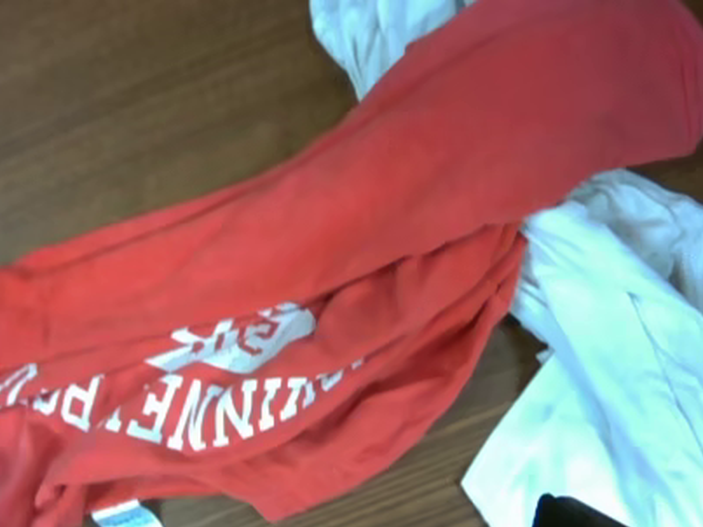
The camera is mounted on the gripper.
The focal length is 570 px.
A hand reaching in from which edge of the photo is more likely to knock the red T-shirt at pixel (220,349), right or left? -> left
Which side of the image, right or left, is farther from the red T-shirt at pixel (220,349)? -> right
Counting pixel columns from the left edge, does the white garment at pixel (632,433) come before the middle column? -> no
